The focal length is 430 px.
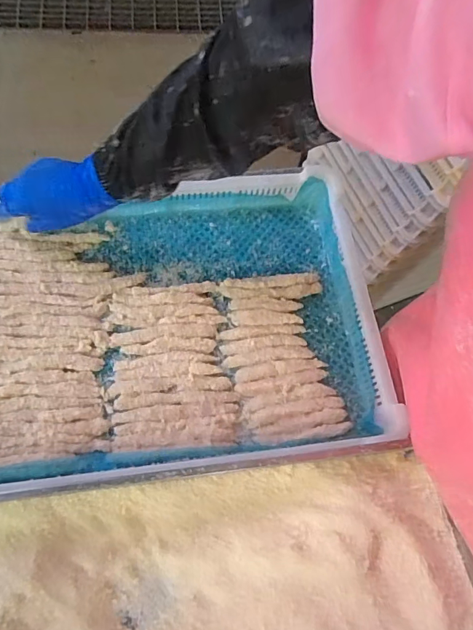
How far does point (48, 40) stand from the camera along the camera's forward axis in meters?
1.72

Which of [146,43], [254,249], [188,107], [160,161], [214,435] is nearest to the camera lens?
[188,107]

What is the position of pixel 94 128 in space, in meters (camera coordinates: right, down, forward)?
(-0.546, -0.698, 1.682)

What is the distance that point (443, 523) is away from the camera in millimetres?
475

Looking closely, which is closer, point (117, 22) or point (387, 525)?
point (387, 525)

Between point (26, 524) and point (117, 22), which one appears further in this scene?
point (117, 22)

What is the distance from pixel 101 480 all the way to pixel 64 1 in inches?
86.20

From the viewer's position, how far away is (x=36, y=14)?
6.250 feet

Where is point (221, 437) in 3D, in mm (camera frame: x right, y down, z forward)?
(-19, 148, 504)

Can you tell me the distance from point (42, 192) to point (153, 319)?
0.638 ft

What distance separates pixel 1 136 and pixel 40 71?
0.946 feet

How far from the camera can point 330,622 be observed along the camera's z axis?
42.5 cm

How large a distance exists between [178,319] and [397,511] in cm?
33.4

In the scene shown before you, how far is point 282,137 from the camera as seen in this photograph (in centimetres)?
38.6

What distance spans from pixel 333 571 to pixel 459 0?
46.8 centimetres

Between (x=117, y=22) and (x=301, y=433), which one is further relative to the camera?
(x=117, y=22)

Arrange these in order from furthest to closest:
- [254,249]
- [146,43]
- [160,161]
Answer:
[146,43], [254,249], [160,161]

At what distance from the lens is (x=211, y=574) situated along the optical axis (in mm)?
456

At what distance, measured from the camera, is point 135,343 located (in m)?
0.54

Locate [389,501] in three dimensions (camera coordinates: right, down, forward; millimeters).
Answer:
(164, 204, 470)

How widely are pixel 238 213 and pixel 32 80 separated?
56.13 inches

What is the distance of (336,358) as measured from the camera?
58.1 cm

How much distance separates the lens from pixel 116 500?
46.2 centimetres
